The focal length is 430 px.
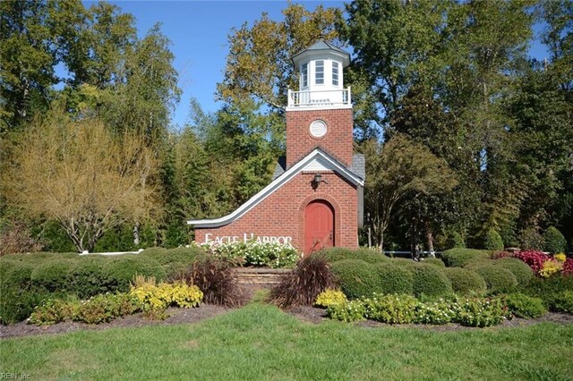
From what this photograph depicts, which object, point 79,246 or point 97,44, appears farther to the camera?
point 97,44

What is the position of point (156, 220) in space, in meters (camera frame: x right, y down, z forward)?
(-7.12, 1.64, 23.67)

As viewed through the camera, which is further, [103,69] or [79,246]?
[103,69]

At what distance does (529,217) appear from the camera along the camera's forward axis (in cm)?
2503

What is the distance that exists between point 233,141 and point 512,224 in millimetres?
16991

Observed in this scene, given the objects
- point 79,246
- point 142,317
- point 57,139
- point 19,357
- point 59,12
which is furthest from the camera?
point 59,12

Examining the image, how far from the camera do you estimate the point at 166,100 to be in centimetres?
2797

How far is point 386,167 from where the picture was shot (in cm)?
2120

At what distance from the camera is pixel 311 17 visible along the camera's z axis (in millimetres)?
30219

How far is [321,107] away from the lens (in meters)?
17.4

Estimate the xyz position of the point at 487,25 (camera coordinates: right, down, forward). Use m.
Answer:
(13.07, -10.74, 28.16)

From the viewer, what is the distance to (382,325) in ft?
24.1

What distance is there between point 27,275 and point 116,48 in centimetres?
2686

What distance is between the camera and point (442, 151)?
2261 centimetres

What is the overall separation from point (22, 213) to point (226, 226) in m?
11.0

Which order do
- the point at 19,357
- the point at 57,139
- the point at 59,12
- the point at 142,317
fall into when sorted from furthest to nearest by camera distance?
the point at 59,12 → the point at 57,139 → the point at 142,317 → the point at 19,357

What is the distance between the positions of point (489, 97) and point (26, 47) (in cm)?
2960

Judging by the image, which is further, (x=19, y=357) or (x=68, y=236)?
(x=68, y=236)

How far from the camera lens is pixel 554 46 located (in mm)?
31234

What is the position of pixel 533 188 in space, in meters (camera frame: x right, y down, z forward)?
(14.14, -0.13, 24.81)

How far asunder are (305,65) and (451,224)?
37.1ft

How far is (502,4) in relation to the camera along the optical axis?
28.8 metres

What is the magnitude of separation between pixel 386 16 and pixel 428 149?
10.9 meters
